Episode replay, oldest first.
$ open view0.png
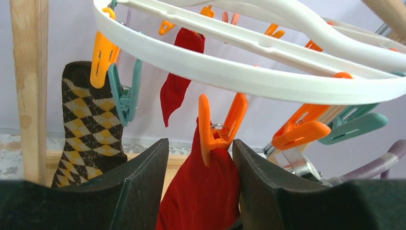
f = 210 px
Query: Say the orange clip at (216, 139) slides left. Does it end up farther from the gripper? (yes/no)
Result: no
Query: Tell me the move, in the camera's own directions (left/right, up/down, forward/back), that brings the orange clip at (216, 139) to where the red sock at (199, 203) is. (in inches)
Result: left: 0.4, down: 1.9 and forward: 0.4
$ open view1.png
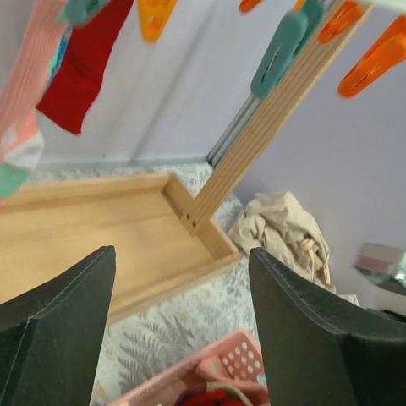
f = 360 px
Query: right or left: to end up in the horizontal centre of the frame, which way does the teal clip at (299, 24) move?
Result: left
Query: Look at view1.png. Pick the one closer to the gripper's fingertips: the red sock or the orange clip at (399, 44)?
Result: orange clip
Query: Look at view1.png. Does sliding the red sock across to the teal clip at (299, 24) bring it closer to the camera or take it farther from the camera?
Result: closer
